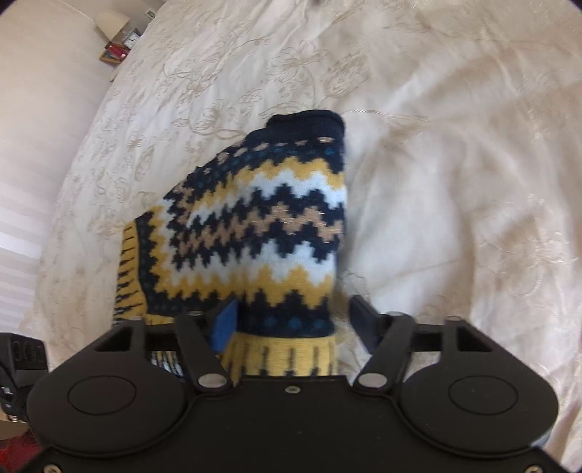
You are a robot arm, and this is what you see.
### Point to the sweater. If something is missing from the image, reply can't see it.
(255,226)

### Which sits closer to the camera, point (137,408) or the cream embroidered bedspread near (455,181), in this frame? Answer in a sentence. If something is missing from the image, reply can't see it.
Between the cream embroidered bedspread near (455,181) and point (137,408), the nearer to the camera turns out to be point (137,408).

